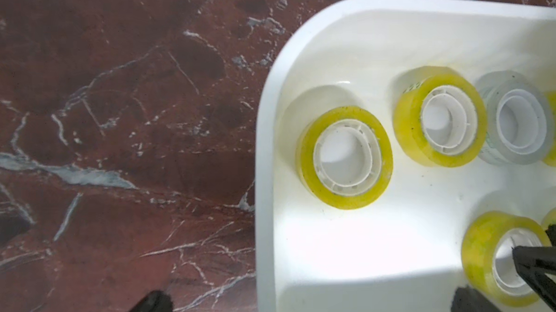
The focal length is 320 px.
[request] Does the yellow-tinted roll at column 448, row 146 measure less than 10 cm from side to side? Write 1 for yes and 0 for no.
[reply] 1
[request] What depth does the camera see the yellow-tinted roll at column 448, row 146 at?
[reply] 17.6 cm.
